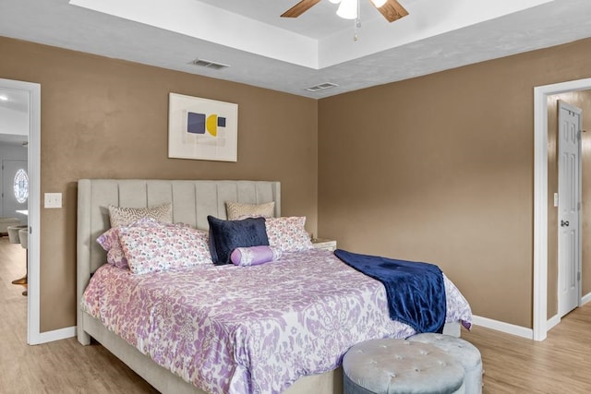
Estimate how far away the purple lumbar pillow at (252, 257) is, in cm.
332.4
